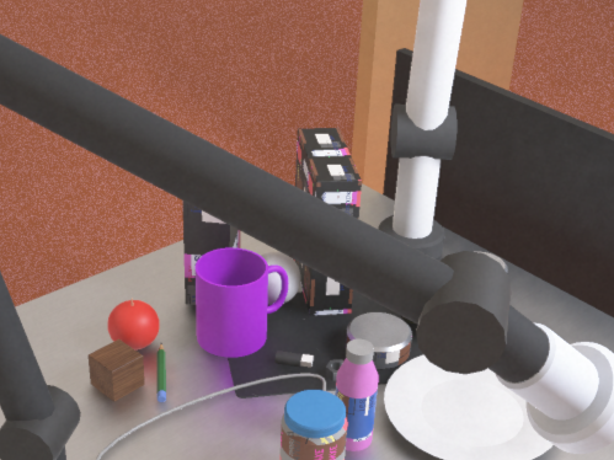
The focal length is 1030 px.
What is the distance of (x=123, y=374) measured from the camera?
1233mm

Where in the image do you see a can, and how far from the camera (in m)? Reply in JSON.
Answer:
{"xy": [384, 337], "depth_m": 1.311}

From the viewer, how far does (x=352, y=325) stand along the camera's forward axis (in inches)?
52.42

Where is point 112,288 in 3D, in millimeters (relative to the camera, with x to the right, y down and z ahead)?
(-271, 82, 1447)

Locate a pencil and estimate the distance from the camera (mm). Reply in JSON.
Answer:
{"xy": [161, 374], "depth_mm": 1272}

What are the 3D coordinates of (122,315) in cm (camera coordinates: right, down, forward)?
(-23.1, 10.7, 129.8)

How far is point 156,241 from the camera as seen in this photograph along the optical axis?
116.49 inches

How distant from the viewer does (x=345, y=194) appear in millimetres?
1316

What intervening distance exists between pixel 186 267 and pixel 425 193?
0.36m

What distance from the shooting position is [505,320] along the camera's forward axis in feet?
2.19

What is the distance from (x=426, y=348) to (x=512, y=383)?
0.09 metres

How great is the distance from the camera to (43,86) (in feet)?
2.40

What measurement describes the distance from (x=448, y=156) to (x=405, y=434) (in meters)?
0.45

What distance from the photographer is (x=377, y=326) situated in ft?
4.37

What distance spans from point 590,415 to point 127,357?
65.1cm

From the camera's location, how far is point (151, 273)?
148.3cm

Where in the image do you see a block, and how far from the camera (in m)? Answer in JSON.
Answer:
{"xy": [116, 369], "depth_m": 1.220}
